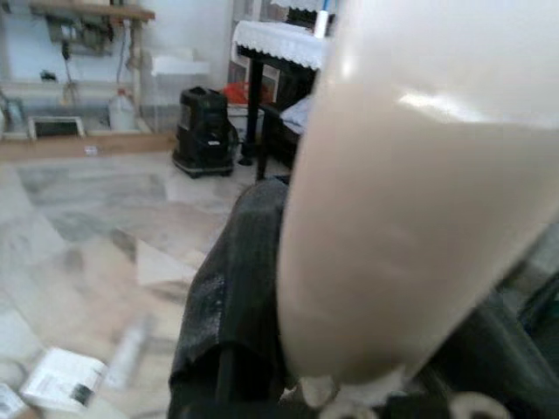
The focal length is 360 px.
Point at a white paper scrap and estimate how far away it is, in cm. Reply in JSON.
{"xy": [62, 376], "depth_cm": 80.3}
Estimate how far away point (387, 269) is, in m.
0.071
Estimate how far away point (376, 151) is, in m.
0.062
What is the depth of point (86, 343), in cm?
91.9
